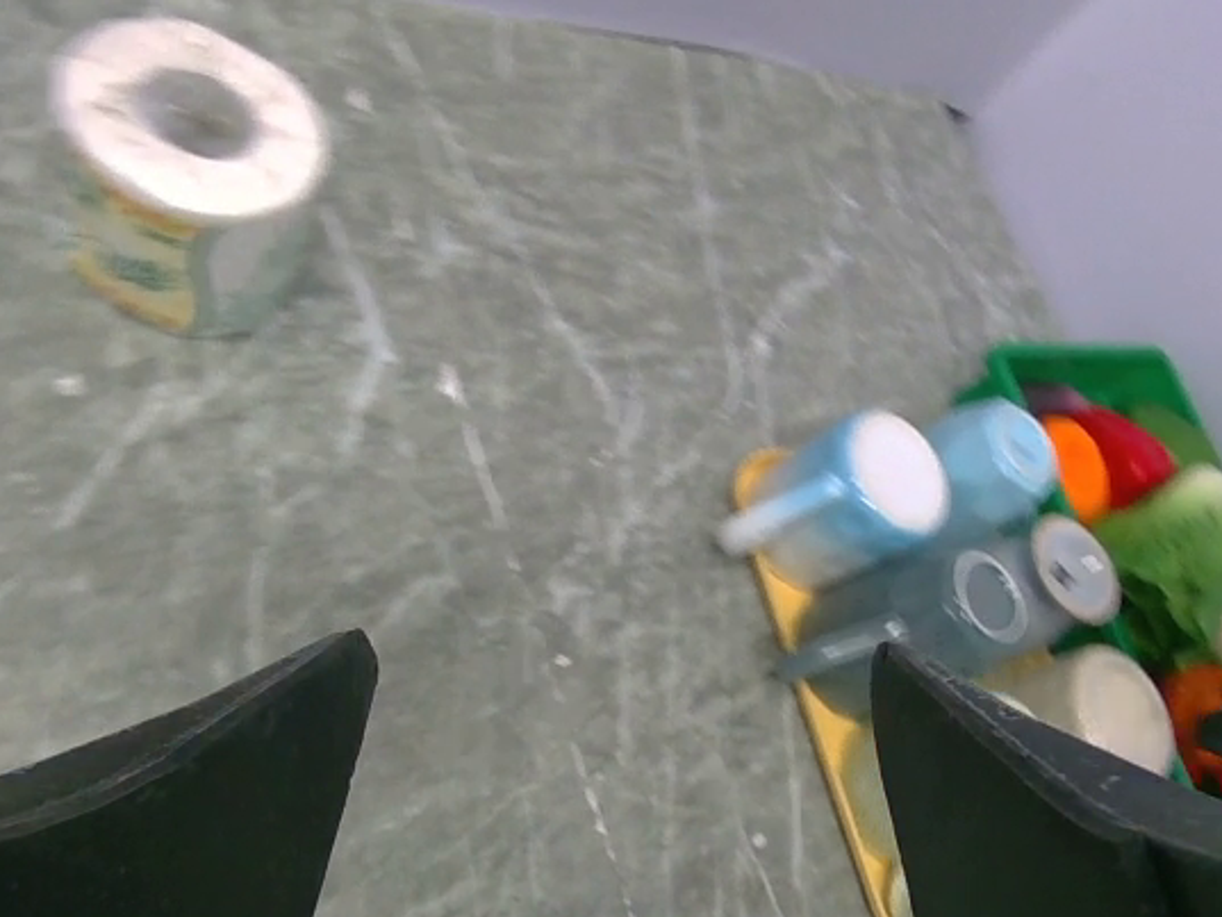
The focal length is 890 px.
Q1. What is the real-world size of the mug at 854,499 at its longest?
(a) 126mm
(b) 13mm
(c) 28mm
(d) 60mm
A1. (a) 126mm

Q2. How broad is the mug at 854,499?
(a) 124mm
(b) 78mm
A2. (b) 78mm

